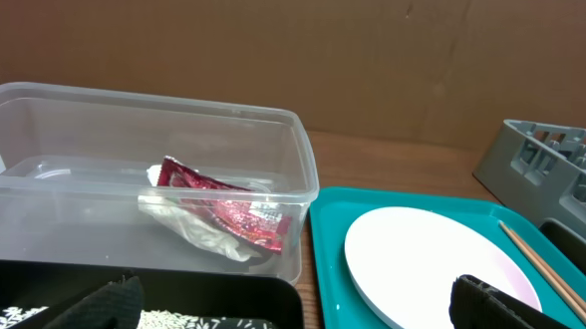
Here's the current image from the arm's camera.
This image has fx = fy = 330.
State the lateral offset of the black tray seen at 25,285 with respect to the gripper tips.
20.0 cm to the left
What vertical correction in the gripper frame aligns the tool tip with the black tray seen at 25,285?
10.5 cm down
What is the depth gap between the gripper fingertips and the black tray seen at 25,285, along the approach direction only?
10.3 cm
